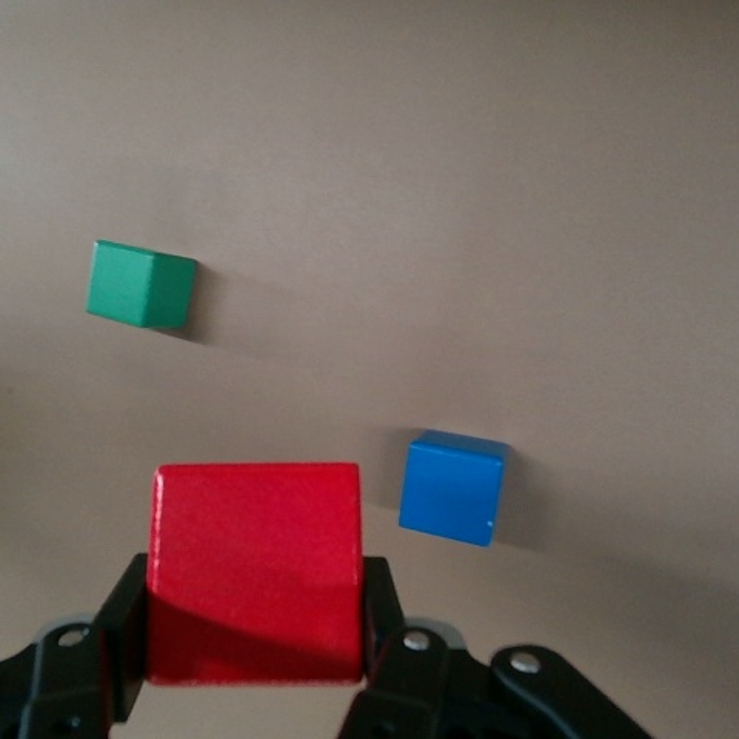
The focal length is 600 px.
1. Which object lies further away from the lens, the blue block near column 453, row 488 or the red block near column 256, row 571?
The blue block is more distant.
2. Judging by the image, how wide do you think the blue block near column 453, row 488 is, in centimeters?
The blue block near column 453, row 488: about 5.1 cm.
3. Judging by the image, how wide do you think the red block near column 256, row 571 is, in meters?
Something like 0.049 m.
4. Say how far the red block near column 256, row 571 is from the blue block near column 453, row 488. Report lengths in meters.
Roughly 0.202 m in a straight line.
